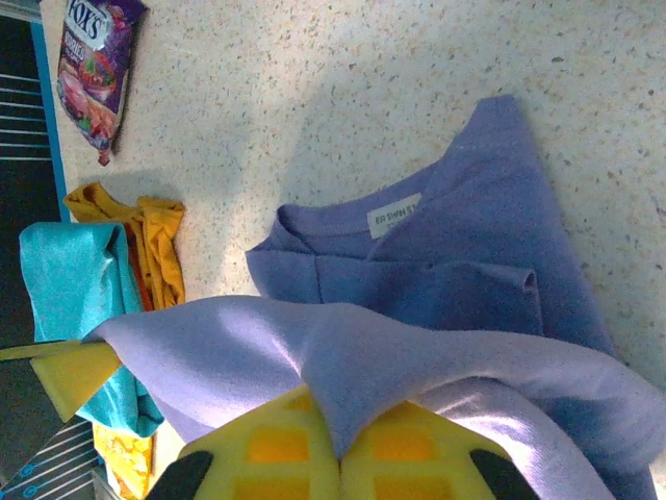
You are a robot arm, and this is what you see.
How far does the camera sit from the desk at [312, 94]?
About 25.9 centimetres.
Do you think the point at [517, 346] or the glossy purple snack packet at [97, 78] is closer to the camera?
The point at [517, 346].
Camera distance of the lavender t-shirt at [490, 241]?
About 18.8 centimetres.
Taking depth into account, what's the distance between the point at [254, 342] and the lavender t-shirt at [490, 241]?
About 11.8 centimetres.
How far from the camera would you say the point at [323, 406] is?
About 7.8 centimetres.
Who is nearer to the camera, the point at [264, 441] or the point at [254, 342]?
The point at [264, 441].
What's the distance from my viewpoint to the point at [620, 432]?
About 15.5 centimetres.
